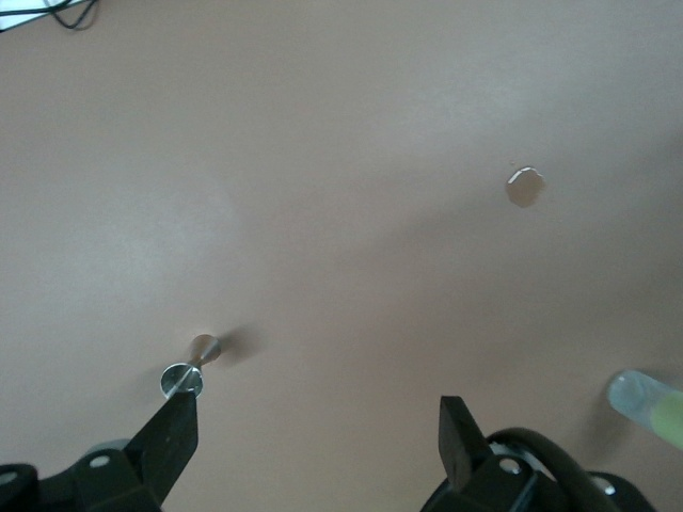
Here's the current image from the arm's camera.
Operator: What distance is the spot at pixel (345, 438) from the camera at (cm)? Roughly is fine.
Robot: 62 cm.
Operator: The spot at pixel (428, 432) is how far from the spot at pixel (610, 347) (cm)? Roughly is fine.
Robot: 32 cm.
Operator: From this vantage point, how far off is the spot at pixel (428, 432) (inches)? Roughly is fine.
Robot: 25 in.
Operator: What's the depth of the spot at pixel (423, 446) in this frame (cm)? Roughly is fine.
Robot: 63 cm.
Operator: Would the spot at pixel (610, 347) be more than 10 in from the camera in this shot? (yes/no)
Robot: Yes.
